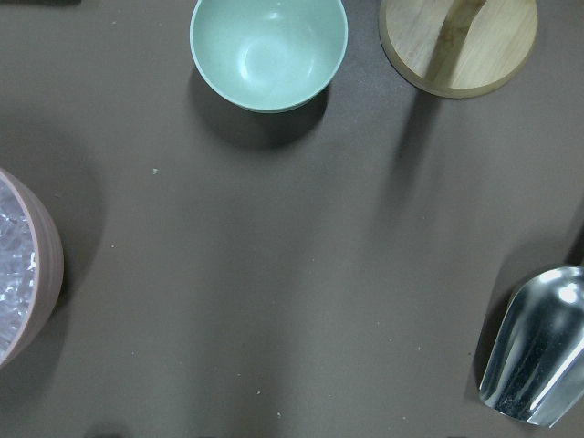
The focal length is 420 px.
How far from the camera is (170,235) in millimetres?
402

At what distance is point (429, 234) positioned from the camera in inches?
15.55

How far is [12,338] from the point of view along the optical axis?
0.33 meters

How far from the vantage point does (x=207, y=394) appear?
389mm

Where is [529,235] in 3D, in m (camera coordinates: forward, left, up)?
(0.392, -0.220, -0.017)

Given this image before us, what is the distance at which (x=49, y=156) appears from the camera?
1.353 ft

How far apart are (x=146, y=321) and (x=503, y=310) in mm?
331

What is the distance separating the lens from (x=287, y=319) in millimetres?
393

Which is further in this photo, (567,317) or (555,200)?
(555,200)

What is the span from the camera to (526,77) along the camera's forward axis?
403 mm

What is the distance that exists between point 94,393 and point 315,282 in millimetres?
230

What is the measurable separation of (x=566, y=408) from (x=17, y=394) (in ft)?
1.61

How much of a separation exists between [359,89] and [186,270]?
24.0cm

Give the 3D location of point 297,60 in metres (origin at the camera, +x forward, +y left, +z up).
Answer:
(0.403, -0.005, 0.150)

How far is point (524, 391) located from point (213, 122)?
37.2 cm

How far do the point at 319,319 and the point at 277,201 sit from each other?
0.12 m

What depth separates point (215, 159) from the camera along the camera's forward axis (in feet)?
1.33

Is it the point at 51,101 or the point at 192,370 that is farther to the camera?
the point at 51,101

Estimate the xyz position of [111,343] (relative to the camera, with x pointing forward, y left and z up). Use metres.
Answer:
(0.396, 0.170, -0.118)

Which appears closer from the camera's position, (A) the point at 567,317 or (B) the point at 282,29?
(A) the point at 567,317

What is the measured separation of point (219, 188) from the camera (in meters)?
0.41
